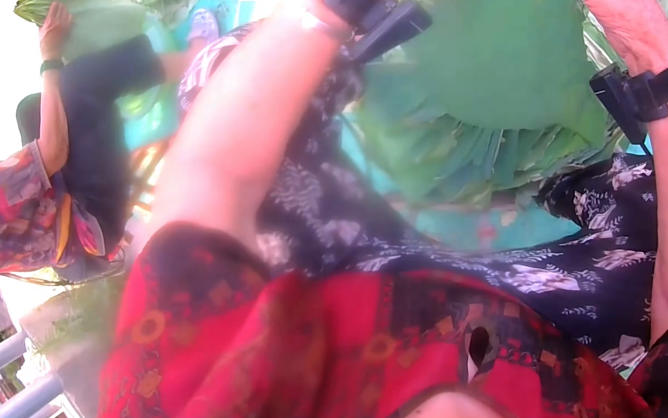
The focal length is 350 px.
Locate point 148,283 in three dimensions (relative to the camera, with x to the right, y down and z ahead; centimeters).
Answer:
(-11.7, 4.8, 19.1)

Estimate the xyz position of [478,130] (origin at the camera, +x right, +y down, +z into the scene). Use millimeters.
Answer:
(263, -144, 580)

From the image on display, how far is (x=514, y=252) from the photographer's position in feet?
1.200

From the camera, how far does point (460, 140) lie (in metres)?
0.607

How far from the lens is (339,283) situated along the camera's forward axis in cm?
26.1

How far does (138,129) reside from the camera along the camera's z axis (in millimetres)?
1022

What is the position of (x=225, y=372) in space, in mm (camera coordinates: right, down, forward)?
(-48, 71, 133)

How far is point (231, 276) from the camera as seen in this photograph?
209 millimetres

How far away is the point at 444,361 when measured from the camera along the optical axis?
0.196 m

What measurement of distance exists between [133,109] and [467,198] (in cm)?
104.1

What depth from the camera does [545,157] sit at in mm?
545

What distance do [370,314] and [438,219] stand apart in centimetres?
53.0

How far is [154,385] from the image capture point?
0.469 feet

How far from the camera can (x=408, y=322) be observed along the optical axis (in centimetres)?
21.6

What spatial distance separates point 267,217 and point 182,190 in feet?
0.411
